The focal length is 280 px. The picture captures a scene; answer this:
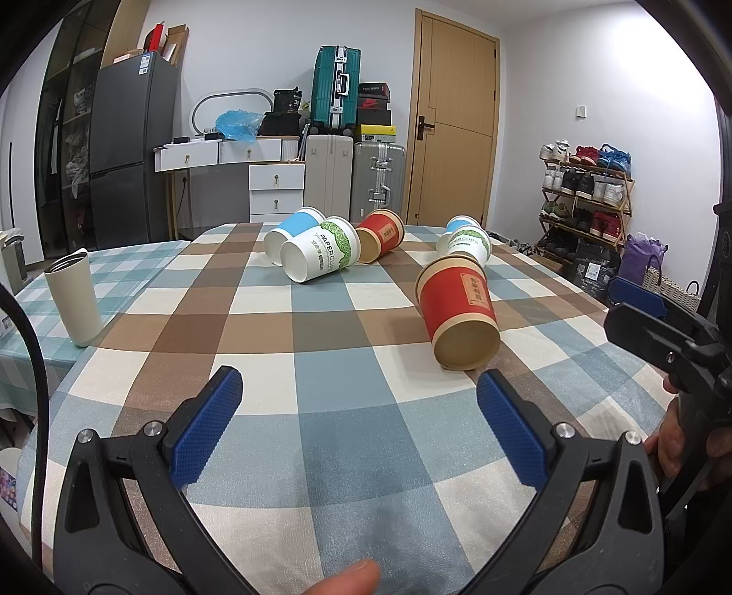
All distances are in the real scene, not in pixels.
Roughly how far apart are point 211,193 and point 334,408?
2580 millimetres

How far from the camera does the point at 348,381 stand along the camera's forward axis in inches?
8.30

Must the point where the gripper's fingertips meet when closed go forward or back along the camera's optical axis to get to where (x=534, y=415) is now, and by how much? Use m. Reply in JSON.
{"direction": "back", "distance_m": 0.060}

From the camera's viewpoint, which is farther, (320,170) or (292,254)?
(320,170)

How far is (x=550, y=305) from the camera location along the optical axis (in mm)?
319

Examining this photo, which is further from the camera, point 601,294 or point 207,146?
point 207,146

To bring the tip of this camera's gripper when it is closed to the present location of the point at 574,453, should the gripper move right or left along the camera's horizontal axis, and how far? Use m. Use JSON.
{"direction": "right", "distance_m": 0.059}

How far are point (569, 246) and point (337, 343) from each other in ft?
6.151

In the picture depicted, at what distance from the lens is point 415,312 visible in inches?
12.19

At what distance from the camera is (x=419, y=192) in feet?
8.186

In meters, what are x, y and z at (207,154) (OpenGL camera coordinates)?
(-1.090, 0.957, -1.595)

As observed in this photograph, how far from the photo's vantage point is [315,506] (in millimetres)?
114

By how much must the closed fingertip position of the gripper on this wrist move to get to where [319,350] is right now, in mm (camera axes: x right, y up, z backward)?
(-37, -20, -114)

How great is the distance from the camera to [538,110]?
186.8cm

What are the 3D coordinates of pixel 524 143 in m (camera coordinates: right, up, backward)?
(1.617, 1.434, -2.142)

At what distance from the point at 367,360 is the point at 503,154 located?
10.234 feet

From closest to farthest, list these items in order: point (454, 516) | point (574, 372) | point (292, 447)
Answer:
point (454, 516) → point (292, 447) → point (574, 372)

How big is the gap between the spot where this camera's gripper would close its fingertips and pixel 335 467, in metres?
0.071

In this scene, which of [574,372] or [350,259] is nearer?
[574,372]

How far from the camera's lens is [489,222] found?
2729mm

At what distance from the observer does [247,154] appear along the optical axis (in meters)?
1.662

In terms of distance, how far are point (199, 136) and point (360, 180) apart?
4.835ft

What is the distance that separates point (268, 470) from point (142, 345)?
20.8cm

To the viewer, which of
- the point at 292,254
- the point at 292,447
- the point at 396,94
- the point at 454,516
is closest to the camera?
the point at 454,516

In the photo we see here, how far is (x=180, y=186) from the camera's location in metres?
2.105

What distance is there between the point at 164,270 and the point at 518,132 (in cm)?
310.4

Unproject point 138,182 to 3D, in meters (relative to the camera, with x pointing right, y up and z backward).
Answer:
(-1.802, 0.863, -1.610)
